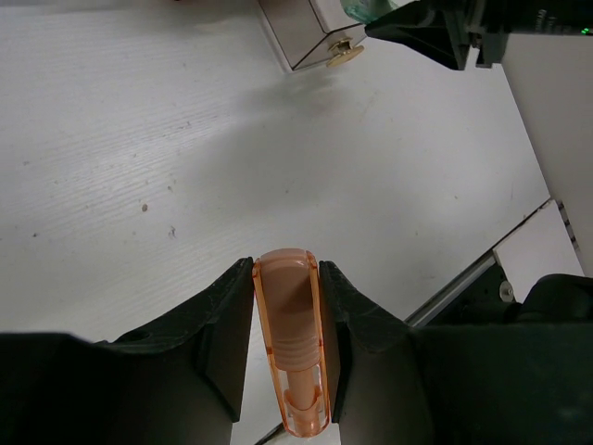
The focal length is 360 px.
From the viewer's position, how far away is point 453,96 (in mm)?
484

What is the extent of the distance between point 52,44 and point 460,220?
448mm

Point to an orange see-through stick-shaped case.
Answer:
(289,316)

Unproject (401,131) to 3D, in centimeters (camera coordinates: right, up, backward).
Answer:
(12.0, 11.3, -42.5)

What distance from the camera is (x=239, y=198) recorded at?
31.3 centimetres

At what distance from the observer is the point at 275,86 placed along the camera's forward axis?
0.347 m

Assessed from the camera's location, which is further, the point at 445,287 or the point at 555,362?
the point at 445,287

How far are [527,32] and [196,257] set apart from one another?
0.259 metres

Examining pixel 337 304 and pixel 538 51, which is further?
pixel 538 51

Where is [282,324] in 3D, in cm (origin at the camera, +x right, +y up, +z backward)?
(-0.6, -3.4, -12.7)

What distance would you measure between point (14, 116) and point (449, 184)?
1.437 ft

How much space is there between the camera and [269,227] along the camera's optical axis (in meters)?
0.324

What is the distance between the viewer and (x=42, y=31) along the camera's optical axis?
0.836ft

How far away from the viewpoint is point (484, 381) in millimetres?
31

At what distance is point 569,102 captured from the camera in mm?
516

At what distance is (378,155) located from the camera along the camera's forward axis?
401 millimetres

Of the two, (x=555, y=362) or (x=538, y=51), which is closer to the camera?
(x=555, y=362)

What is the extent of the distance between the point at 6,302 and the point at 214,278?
13.4cm
